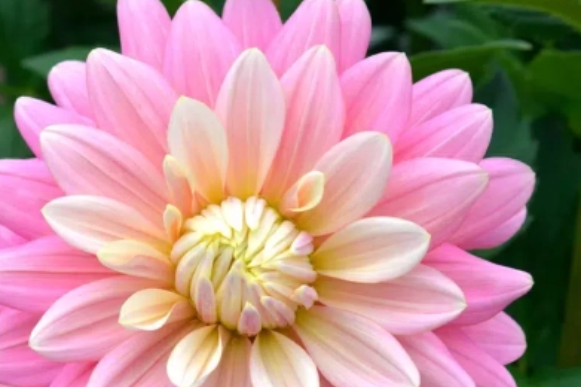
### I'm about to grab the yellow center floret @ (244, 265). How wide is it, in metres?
roughly 0.031 metres

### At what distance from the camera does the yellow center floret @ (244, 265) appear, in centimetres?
30.5 centimetres, roughly.

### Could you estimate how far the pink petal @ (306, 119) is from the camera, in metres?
Roughly 0.305 metres from the viewpoint.

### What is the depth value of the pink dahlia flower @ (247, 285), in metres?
0.303 metres or so.

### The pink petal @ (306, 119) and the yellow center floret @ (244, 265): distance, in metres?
approx 0.033 metres

